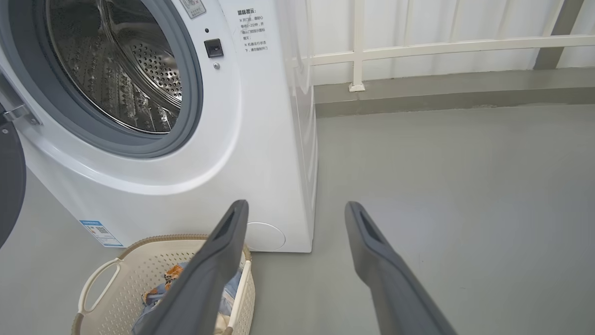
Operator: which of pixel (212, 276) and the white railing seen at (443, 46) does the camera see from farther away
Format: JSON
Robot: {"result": "white railing seen at (443, 46)"}
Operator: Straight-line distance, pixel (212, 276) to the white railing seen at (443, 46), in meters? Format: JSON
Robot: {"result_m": 1.170}
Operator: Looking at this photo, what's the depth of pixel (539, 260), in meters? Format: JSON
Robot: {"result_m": 0.481}
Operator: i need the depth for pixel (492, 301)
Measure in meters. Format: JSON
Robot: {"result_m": 0.438}
